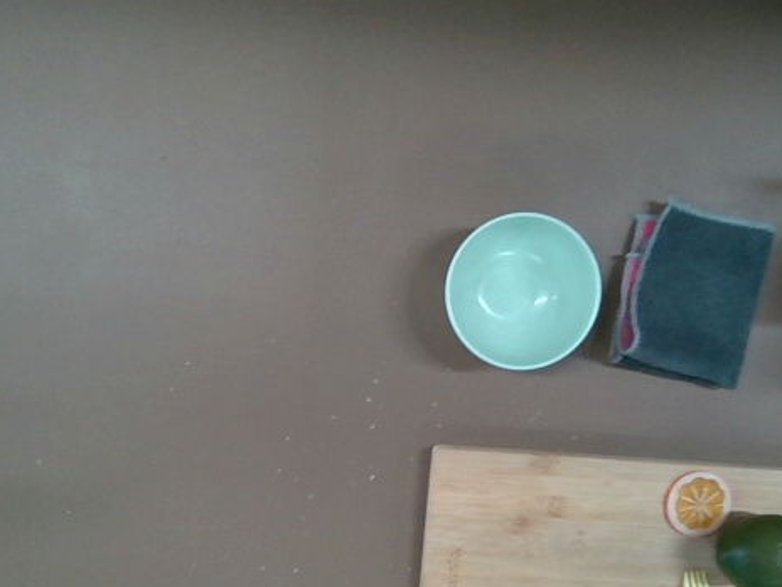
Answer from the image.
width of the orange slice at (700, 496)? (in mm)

55 mm

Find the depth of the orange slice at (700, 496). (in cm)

55.7 cm

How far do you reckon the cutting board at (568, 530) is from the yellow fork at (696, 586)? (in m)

0.123 m

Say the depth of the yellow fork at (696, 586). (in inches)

22.2 in

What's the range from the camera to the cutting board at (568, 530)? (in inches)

22.2 in

